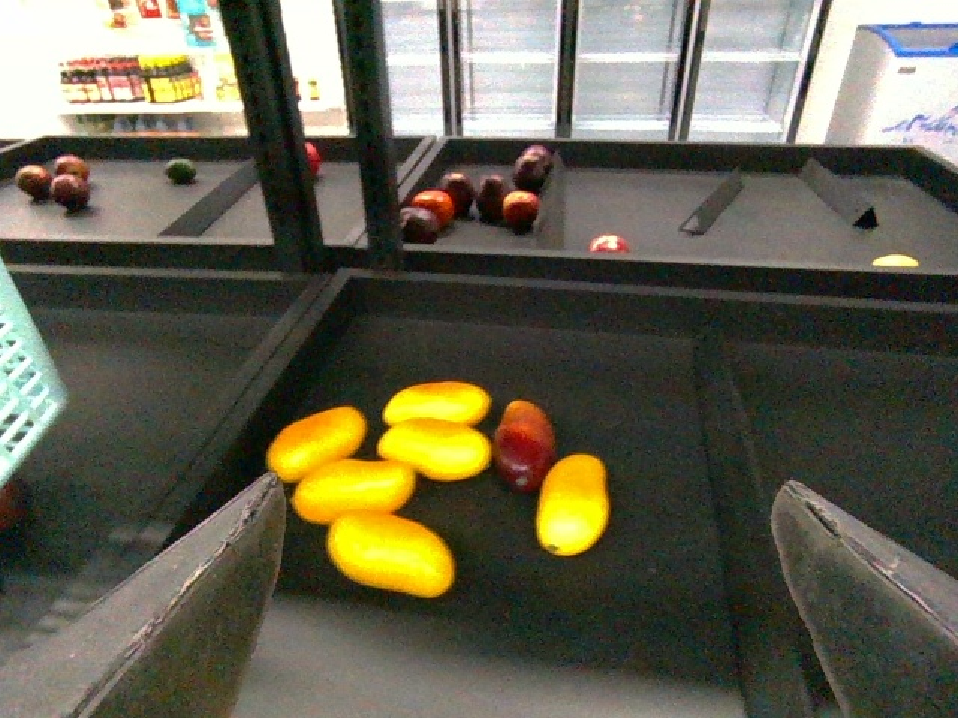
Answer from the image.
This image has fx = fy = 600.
The axial distance from the jaws to the mangoes is 291 mm.
To bring the tool in line with the mangoes, nudge it left.
The up/down move of the end effector in its own frame that lines it up with the mangoes is 331 mm down.
